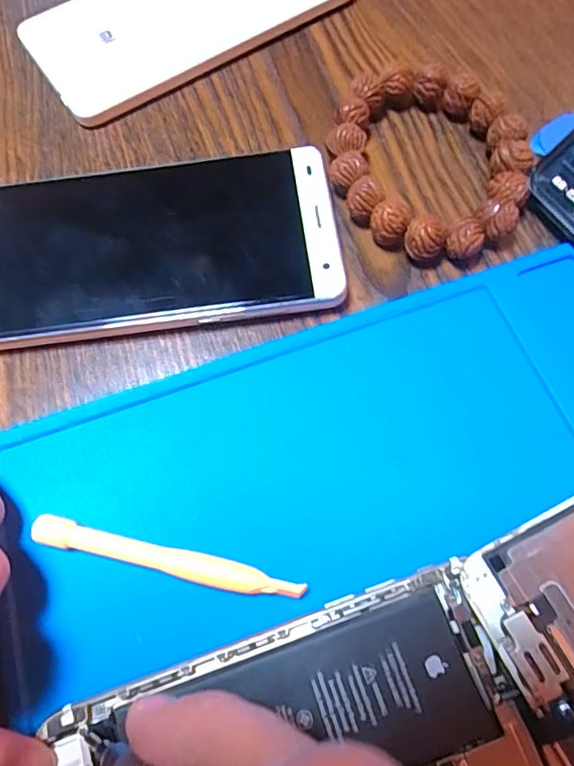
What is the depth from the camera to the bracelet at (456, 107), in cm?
19.9
